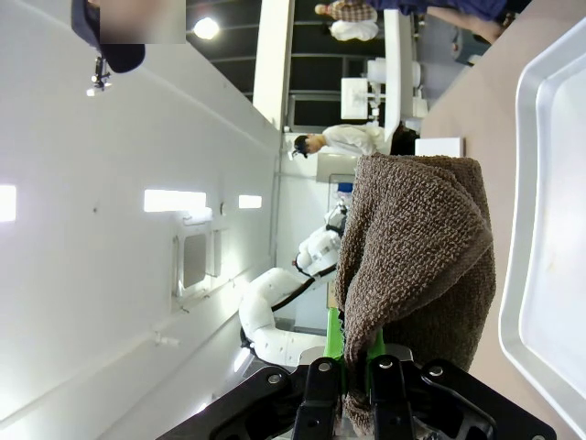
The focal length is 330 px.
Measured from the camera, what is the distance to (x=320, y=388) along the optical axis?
0.301 feet

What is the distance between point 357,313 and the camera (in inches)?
4.33

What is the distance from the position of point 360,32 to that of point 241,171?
2.714 m

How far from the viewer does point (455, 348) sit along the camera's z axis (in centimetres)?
12.5

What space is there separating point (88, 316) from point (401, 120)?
2.275 metres

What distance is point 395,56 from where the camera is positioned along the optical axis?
5.591ft

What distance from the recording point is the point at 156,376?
100.62 inches

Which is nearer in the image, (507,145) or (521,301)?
(521,301)

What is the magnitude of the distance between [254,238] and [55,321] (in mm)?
3472

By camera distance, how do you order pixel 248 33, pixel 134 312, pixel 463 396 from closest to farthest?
1. pixel 463 396
2. pixel 134 312
3. pixel 248 33

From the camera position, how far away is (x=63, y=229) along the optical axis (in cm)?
167.5

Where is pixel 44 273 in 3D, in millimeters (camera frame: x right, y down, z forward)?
(-1372, 245, 1525)

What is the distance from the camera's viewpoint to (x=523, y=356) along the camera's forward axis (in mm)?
302

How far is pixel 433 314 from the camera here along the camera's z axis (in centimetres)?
12.5

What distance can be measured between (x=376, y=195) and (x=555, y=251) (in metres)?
0.308

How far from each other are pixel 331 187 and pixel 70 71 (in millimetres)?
4406

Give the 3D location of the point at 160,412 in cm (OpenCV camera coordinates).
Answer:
(-114.3, 163.2, 255.0)

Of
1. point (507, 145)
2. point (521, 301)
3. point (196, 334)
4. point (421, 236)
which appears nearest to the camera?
point (421, 236)

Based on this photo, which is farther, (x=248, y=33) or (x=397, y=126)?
(x=248, y=33)

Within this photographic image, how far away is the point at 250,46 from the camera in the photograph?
5391 mm

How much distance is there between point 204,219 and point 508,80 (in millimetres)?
3288

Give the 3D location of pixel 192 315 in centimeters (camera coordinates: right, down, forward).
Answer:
(-96.3, 86.5, 321.4)

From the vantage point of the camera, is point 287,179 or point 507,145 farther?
point 287,179
